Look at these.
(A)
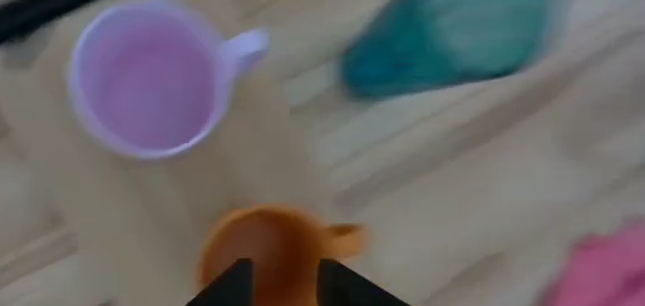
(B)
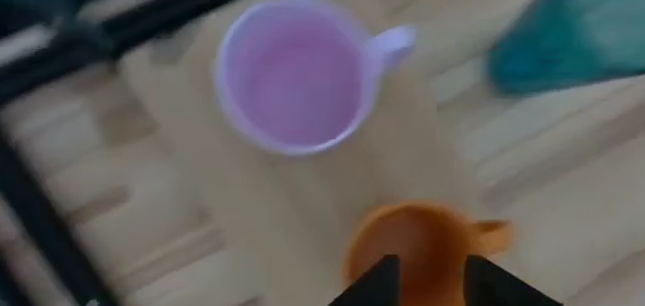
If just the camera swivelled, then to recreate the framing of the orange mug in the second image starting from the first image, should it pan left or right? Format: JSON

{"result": "left"}

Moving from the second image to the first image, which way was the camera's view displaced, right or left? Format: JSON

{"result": "right"}

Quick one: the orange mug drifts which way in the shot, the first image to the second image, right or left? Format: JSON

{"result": "right"}

